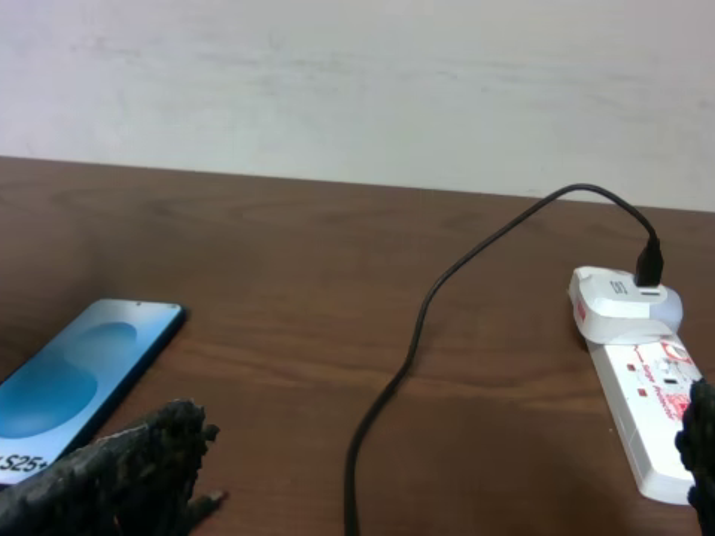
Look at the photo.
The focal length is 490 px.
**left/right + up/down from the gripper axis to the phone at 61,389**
Left by 22.4 centimetres, down by 11.7 centimetres.

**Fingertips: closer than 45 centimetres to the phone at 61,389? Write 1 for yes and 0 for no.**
1

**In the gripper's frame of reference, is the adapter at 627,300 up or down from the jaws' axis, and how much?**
Down by 8.9 centimetres.

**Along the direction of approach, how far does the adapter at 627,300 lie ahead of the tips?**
22.3 centimetres.

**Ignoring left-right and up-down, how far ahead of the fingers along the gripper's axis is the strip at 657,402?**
15.5 centimetres.

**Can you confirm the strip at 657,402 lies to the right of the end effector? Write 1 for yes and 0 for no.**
1

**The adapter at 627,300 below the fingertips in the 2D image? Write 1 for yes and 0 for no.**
0.

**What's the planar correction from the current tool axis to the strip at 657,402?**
Right by 13.5 centimetres, down by 12.1 centimetres.

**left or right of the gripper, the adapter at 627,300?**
Right.

